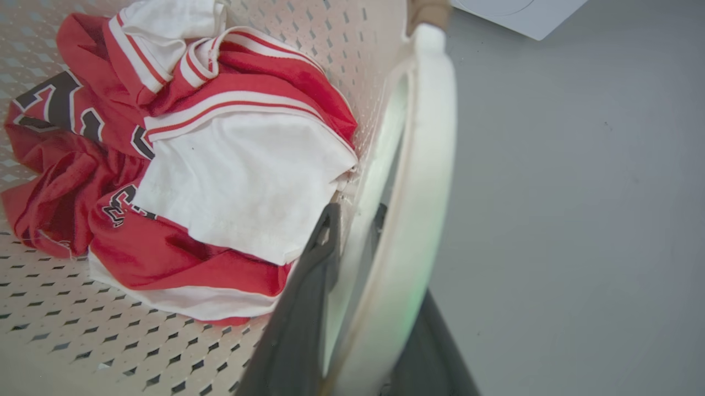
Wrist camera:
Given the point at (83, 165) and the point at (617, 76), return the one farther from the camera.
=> the point at (617, 76)
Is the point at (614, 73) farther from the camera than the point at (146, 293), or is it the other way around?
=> the point at (614, 73)
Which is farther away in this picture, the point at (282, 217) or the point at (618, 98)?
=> the point at (618, 98)
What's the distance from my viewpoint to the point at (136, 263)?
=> 19.0 centimetres
